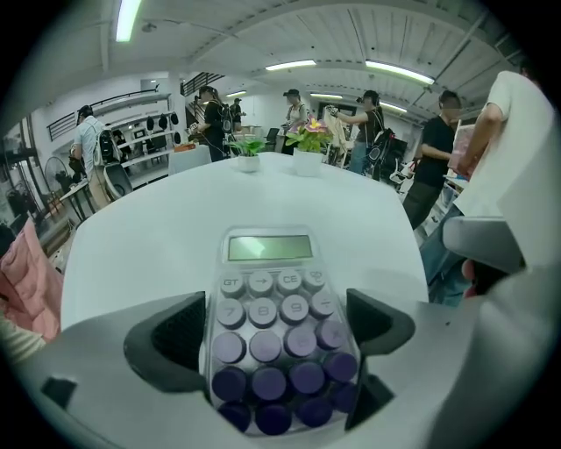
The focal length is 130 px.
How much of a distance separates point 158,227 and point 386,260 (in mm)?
323

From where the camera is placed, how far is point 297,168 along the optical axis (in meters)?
0.33

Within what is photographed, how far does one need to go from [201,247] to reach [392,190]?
58.4cm

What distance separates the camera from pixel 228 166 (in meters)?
0.38

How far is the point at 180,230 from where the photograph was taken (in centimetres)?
15.6

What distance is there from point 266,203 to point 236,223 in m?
0.07

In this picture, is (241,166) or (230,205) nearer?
(230,205)

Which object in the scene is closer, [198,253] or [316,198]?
[198,253]

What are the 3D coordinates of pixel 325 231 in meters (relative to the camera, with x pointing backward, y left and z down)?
(-0.178, -0.066, 0.008)

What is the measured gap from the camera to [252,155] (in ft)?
0.96

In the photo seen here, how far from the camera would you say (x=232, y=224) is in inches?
6.82

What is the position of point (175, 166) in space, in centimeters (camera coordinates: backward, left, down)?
(-154.9, 149.8, -87.7)

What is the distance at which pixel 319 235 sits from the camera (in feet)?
0.56

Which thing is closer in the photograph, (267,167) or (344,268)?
(344,268)

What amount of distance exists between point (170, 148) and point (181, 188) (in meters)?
3.70

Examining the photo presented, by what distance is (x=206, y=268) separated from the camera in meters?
0.12

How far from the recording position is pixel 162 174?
7.354ft

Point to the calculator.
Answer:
(271, 297)
